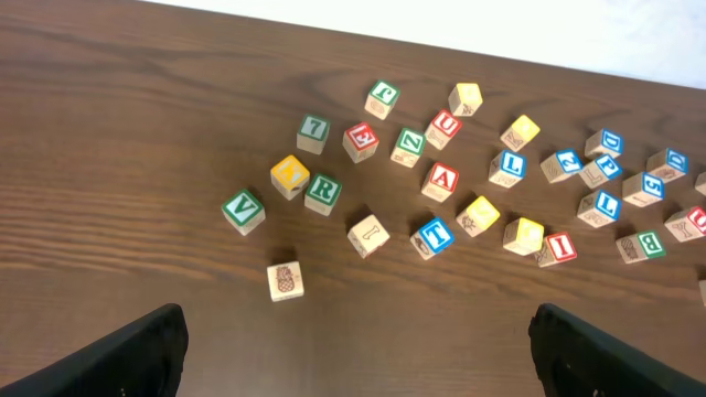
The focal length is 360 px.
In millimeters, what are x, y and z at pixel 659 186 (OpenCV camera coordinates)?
(387, -16, 452)

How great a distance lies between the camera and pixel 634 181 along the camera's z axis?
463mm

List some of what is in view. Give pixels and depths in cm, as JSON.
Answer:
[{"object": "yellow-faced cube", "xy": [289, 174], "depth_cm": 37.3}, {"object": "plain cube", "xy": [285, 280], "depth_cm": 33.2}]

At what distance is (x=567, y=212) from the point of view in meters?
0.451

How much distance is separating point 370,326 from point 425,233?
0.110m

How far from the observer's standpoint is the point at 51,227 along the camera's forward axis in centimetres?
34.3

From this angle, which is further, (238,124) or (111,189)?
(238,124)

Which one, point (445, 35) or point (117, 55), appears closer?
point (117, 55)

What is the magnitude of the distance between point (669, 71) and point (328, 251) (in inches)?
23.97

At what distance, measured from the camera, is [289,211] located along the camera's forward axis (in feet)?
1.278

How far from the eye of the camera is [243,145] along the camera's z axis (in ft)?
1.345

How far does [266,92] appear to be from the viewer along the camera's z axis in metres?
0.442

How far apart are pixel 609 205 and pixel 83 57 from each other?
65.0 cm

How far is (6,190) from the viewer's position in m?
0.349

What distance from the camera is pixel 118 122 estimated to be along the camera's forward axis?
395 mm

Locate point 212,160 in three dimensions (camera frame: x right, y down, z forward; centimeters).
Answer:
(-15.8, -4.3, 39.7)

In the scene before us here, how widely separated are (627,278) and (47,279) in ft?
2.038

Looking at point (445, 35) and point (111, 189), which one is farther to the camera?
point (445, 35)
